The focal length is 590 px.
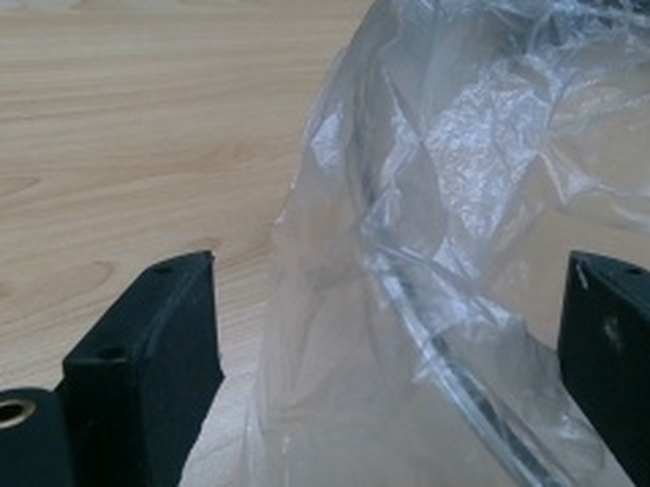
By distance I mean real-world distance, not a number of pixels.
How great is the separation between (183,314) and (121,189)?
0.742 ft

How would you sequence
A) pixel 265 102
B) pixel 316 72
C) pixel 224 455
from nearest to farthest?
pixel 224 455 < pixel 265 102 < pixel 316 72

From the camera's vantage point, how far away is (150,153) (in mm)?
314

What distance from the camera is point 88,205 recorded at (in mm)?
280

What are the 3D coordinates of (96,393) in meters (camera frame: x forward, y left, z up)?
(0.069, 0.027, -0.018)

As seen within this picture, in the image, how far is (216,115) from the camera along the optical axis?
0.349 metres

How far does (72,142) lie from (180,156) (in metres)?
0.055

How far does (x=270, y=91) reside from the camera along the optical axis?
0.380 meters

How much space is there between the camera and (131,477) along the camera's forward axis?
0.234 feet

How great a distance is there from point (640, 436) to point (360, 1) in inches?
19.08

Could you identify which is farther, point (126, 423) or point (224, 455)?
point (224, 455)

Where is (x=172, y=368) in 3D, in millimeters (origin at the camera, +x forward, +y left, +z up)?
(80, 21, -17)

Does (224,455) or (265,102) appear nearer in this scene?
(224,455)

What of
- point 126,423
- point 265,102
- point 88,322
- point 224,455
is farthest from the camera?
point 265,102

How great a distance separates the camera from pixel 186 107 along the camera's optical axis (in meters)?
0.348

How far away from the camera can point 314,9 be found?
474 millimetres

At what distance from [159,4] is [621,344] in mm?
420

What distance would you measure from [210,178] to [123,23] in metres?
0.159

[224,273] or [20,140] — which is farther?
[20,140]

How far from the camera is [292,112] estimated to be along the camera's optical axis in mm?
369

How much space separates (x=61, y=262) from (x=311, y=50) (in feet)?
0.819

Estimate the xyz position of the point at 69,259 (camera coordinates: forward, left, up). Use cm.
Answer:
(25.6, 11.1, -0.7)

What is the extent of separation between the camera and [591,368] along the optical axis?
88 mm
